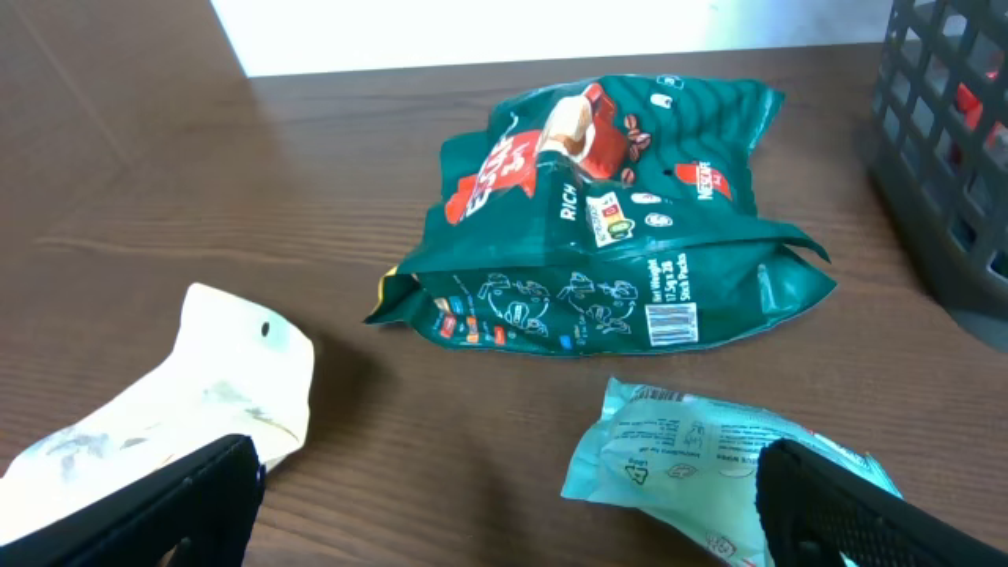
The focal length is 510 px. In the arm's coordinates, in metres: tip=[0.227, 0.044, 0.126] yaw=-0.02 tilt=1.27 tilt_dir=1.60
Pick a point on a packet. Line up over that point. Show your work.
Packet: at (596, 251)
Going straight down, the gripper lands: below the picture
Gap right in the picture ≈ 0.031 m
Gap up in the picture ≈ 0.133 m
Picture right, in the arm's axes = (cos(yaw), sin(yaw)) = (cos(-0.02), sin(-0.02)) = (1.000, -0.020)
Picture up, in the arm's axes = (-sin(yaw), cos(yaw)) = (0.020, 1.000)
Move = gap right × picture right + gap up × picture up = 0.031 × (1.000, -0.020) + 0.133 × (0.020, 1.000) = (0.034, 0.132) m
New position = tip + move = (0.227, 0.044) + (0.034, 0.132) = (0.261, 0.176) m
Distance to move = √(0.034² + 0.132²) = 0.136 m
Lined up already (within 0.02 m)? 0.136 ≥ 0.02, so no
